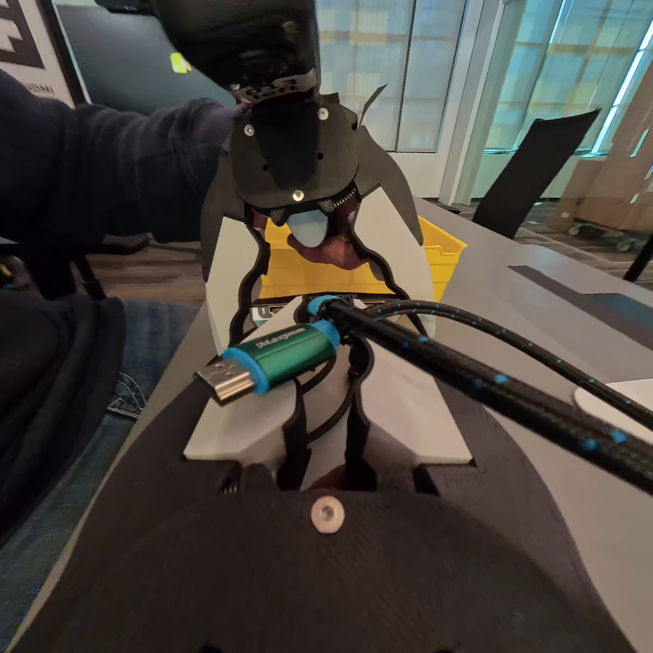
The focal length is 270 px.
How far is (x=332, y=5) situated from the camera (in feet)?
11.98

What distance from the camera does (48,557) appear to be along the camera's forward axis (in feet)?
0.61

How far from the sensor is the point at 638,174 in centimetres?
257.6

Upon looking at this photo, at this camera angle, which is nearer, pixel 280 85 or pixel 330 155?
pixel 280 85

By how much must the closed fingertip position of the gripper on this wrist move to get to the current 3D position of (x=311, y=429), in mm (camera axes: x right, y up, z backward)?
(-13, -104, -84)

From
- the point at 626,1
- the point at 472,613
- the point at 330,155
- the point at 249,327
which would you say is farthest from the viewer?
the point at 626,1

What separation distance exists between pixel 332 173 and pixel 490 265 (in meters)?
0.55

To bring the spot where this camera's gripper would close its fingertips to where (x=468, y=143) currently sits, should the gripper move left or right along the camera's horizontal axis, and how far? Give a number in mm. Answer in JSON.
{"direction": "right", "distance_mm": 2278}

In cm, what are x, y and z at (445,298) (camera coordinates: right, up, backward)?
(19.4, 4.6, -44.6)

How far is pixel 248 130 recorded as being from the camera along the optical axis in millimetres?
149

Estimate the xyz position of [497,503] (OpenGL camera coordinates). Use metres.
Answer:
(0.034, -0.036, -0.055)

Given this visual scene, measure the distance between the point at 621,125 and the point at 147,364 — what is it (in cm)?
444.9

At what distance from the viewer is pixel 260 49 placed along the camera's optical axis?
0.08 metres

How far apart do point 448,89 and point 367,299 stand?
573.5 centimetres

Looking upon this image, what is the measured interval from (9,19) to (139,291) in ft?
5.67

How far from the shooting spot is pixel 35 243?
12.04 inches

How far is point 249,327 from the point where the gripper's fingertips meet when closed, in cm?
23.4

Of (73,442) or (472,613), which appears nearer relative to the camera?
(472,613)

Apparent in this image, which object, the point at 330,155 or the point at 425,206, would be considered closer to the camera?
the point at 330,155

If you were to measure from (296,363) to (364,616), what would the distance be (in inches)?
2.05

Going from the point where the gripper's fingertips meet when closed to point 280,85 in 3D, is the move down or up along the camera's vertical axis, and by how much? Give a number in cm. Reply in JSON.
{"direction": "up", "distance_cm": 9.1}

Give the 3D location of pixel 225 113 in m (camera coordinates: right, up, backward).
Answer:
(-0.083, 0.175, -0.225)

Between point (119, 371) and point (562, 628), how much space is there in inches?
14.12

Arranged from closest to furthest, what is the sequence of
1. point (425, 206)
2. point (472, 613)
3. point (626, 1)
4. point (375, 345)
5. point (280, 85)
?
point (472, 613) < point (375, 345) < point (280, 85) < point (425, 206) < point (626, 1)

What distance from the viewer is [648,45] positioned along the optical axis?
12.738ft

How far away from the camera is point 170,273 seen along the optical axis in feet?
7.31

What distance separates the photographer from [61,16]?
249.1 cm
